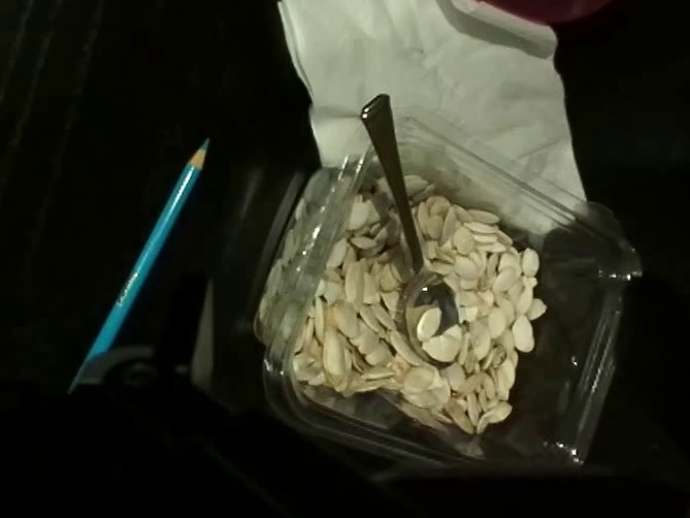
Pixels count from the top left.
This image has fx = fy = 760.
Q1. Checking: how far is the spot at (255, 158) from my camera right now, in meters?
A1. 0.35

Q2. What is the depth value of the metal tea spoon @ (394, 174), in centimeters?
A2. 31

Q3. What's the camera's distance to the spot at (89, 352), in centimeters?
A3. 32

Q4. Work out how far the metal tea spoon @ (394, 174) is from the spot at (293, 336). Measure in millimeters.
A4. 79

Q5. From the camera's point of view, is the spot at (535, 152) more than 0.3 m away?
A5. Yep.

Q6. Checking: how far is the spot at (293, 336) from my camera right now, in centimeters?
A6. 32

